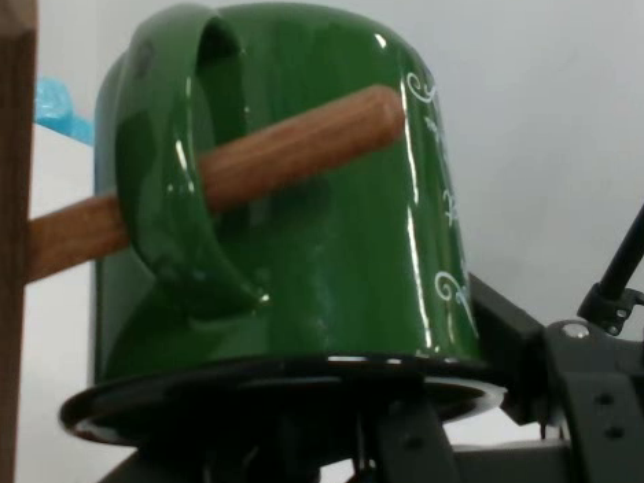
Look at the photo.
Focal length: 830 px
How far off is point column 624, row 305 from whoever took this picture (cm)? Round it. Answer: 67 centimetres.
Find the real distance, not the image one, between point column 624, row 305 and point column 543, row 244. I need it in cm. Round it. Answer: 34 centimetres.
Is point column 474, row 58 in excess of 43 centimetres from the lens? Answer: Yes.
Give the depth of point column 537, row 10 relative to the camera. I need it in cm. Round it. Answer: 84 centimetres.
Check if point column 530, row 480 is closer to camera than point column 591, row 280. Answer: Yes.
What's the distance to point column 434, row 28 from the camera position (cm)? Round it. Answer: 89 centimetres.
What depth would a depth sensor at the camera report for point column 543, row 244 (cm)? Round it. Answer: 101 centimetres.
